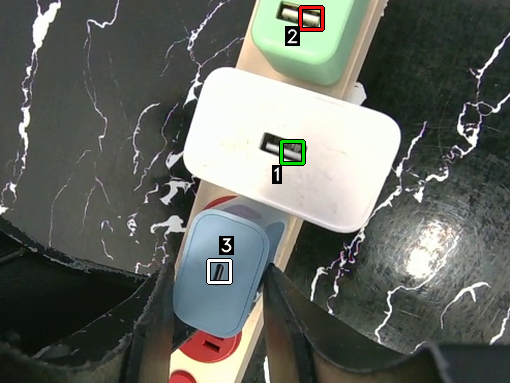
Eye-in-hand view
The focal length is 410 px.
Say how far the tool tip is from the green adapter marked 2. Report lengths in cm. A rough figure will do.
9 cm

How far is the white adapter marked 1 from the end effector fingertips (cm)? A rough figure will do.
6 cm

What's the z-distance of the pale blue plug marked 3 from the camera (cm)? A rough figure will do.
13 cm

